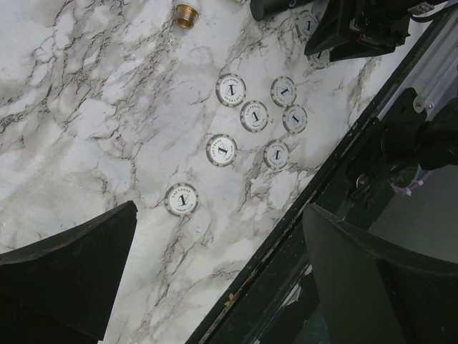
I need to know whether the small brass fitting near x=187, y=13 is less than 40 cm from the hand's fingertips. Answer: Yep.
